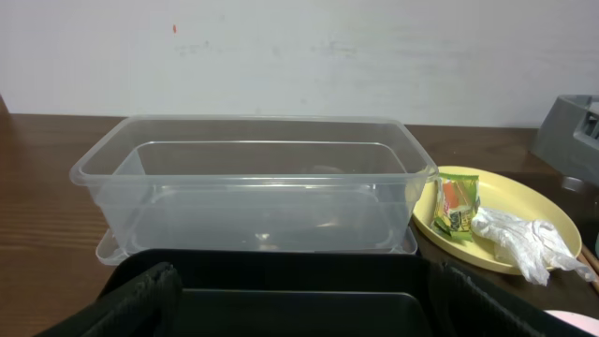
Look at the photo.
When listing objects in order starting from the image's right edge, does the white tissue come before or after the gripper?
before
Measuring sideways from the plate @ (x=506, y=196), which edge of the frame, left or right, could a ruler reach in the shortest distance?
right
If you cut the photo in half but wanted to keep the part of the plate @ (x=506, y=196), which half would you throw away, right or left?
left
Quick one, camera's view: which side of the white tissue is farther from the gripper, right or left?
right
